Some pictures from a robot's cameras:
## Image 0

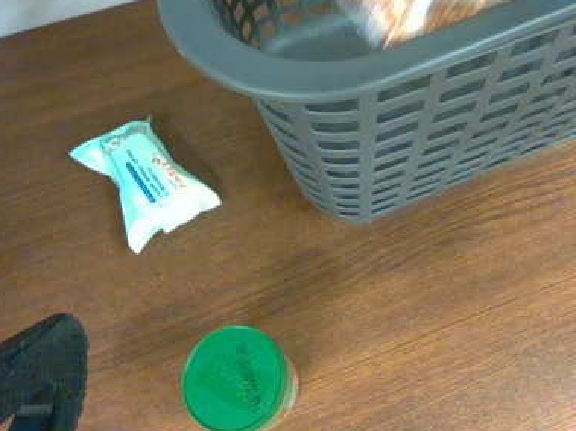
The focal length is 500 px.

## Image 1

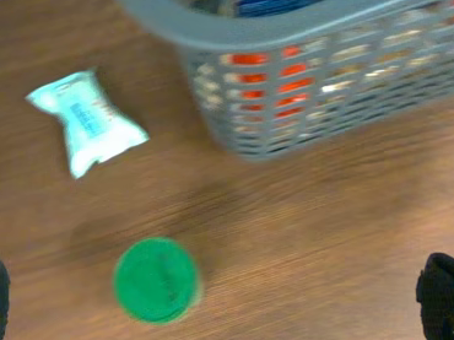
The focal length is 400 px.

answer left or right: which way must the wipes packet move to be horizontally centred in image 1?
right
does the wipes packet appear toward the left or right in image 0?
left
